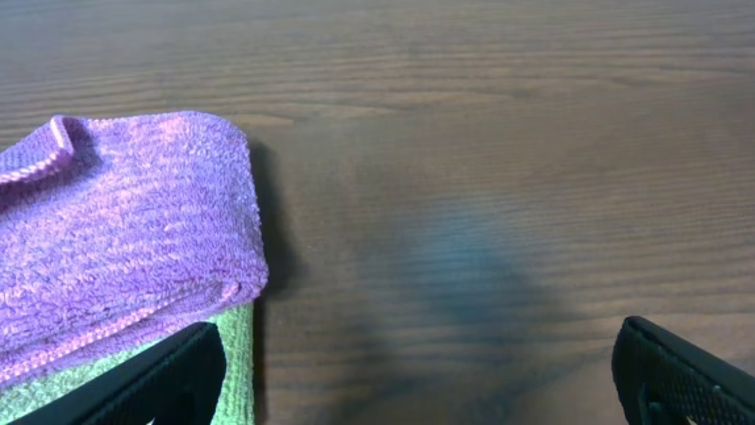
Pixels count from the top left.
Operator: How far apart are the fingertips and the green cloth at <46, 386>? Measure in m. Tell me briefly.
Robot: Close to 0.163 meters.
Operator: lateral offset of the purple cloth at <125, 254> from the gripper fingers? Measure in m. Tell me briefly.
Robot: Probably 0.110 meters to the left.
Operator: I want to know how far the purple cloth at <125, 254> is from the camera. Measure in m. Answer in a sentence.
Robot: It's 0.164 meters away.
